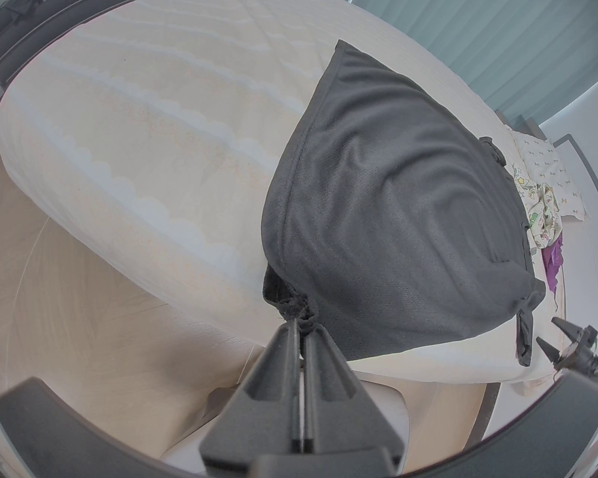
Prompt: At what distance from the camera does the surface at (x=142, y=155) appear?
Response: approximately 10.7cm

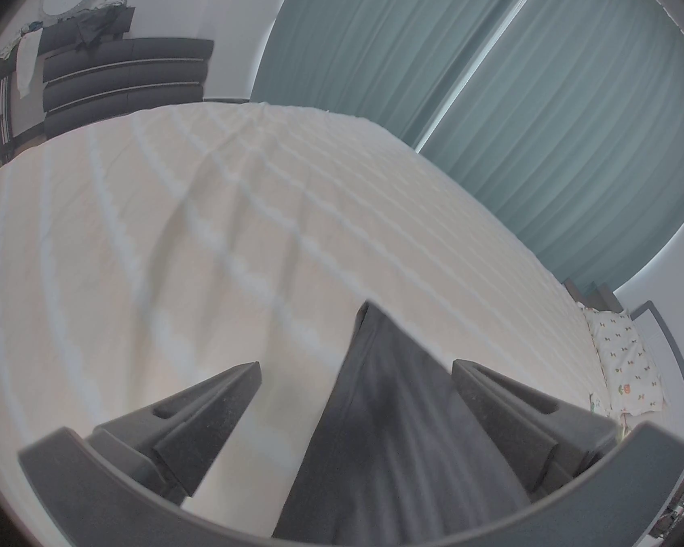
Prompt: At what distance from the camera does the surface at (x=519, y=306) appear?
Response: approximately 36.7cm

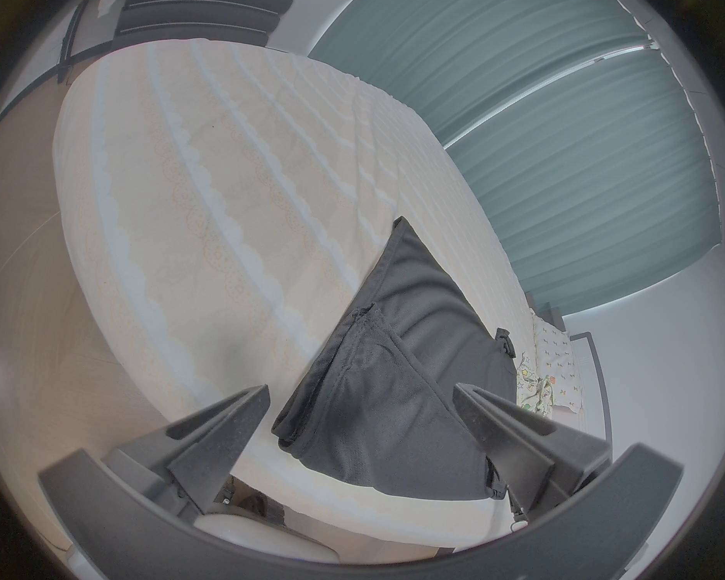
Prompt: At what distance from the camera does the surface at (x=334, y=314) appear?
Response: approximately 17.2cm

